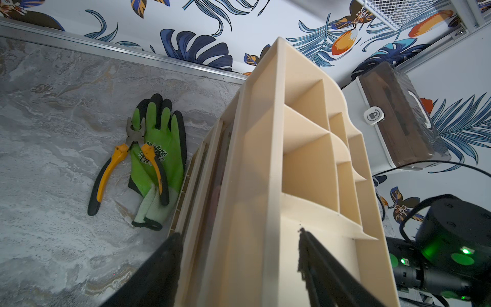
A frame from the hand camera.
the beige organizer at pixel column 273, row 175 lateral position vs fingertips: Right: 17 mm.
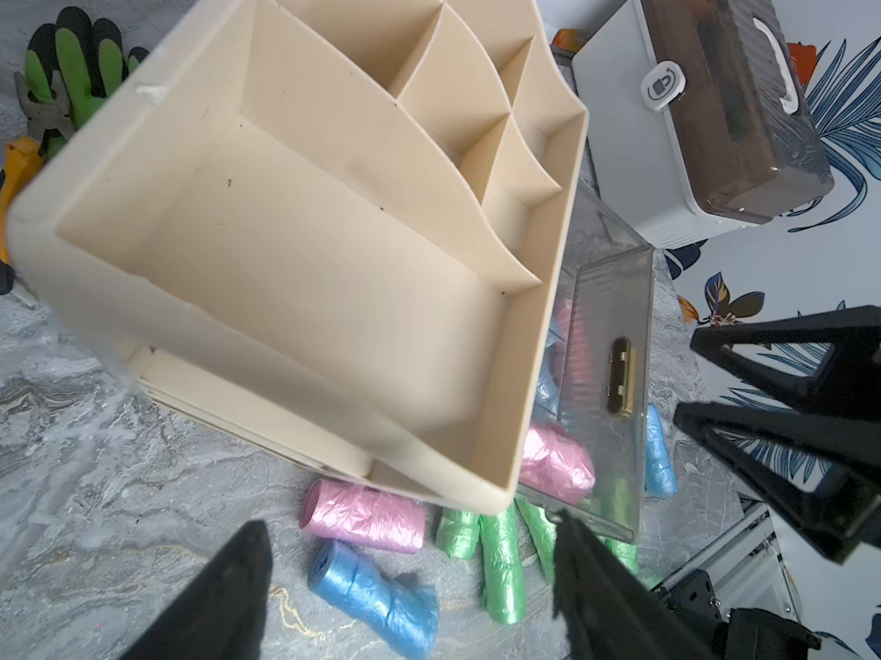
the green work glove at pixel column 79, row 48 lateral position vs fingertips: Left: 266 mm.
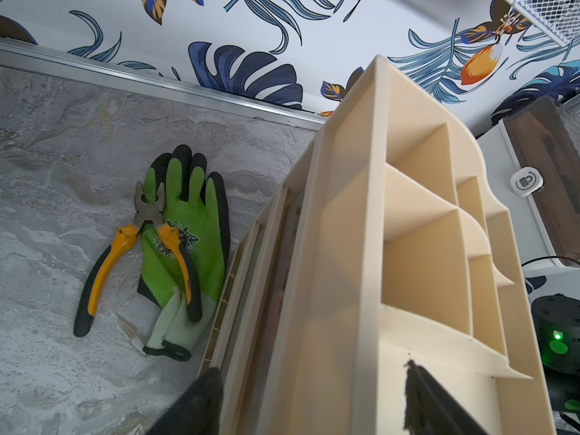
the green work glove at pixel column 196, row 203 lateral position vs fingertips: Left: 148 mm.
